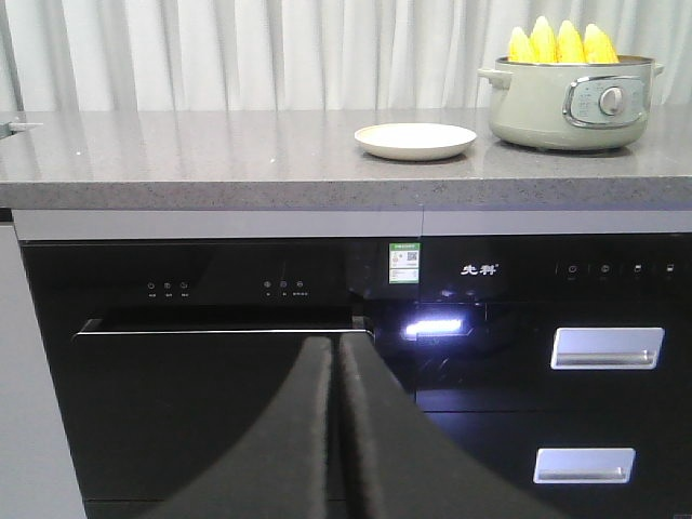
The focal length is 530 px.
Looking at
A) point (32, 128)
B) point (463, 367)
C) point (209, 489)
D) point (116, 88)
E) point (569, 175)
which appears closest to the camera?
point (209, 489)

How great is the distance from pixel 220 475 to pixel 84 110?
1.468m

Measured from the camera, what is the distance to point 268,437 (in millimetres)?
78

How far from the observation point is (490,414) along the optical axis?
883 mm

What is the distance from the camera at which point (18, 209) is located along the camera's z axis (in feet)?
2.486

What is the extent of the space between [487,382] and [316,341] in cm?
81.6

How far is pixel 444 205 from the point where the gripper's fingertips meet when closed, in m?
0.647

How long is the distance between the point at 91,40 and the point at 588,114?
1.112 meters

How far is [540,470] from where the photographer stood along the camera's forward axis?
92.7cm

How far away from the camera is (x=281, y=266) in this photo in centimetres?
79.3

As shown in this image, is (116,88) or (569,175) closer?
(569,175)

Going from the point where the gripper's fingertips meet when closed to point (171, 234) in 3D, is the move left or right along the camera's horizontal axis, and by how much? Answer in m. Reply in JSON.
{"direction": "left", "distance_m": 0.233}

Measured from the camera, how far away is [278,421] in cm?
8.2

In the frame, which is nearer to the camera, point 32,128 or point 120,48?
point 32,128

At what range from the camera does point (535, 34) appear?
3.117 ft

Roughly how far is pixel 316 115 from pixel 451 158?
19.48 inches

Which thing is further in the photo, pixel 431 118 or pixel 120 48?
pixel 120 48

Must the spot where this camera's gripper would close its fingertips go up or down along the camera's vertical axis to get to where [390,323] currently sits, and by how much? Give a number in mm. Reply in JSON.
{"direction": "down", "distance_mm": 102}

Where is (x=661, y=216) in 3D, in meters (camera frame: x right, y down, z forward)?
(0.457, -0.030, 0.752)

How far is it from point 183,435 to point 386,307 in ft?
1.335

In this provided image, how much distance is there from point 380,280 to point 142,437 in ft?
1.582

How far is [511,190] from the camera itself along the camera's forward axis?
731 mm

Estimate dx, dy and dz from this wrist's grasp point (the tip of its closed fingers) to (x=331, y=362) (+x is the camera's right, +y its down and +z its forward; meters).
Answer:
(-0.001, -0.006, -0.018)

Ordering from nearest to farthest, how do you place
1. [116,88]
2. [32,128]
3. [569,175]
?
[569,175], [32,128], [116,88]

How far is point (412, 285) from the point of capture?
0.800m

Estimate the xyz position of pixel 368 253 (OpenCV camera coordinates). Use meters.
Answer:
(0.052, 0.023, 0.783)

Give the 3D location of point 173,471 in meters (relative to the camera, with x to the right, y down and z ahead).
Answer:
(-0.273, 0.402, 0.930)
